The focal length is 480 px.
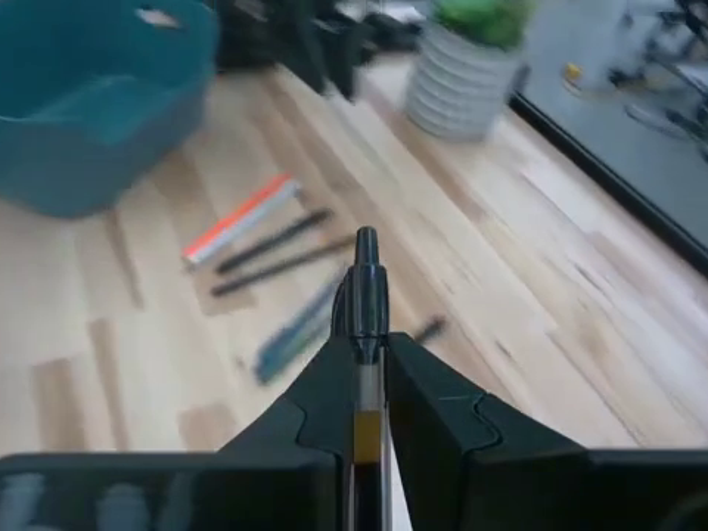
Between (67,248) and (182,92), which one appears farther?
(182,92)

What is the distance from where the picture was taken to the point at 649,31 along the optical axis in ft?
12.113

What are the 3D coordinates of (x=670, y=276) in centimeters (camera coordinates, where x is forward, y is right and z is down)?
(56.4, 35.7, 1.3)

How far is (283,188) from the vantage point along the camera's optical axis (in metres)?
0.525

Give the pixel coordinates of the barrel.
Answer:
(363, 428)

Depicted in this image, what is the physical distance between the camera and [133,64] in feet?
1.912

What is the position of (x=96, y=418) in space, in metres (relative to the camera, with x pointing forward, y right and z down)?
(0.326, -0.183, 0.108)

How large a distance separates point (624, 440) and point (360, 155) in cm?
40.2

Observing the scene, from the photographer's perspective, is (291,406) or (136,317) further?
(136,317)

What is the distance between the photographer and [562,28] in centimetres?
364.5

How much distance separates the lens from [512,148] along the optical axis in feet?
2.232

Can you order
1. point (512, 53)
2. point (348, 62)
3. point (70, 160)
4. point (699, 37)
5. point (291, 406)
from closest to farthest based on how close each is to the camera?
point (291, 406), point (70, 160), point (348, 62), point (512, 53), point (699, 37)

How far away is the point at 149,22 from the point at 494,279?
49.1 cm

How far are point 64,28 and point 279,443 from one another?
0.626 meters

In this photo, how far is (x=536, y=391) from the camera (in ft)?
1.384

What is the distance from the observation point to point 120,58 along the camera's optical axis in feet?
1.892

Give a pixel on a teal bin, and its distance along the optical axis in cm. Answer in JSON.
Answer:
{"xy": [55, 89], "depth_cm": 53.0}

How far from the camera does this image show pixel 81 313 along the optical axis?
1.235ft

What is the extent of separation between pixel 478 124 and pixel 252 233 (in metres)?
0.354
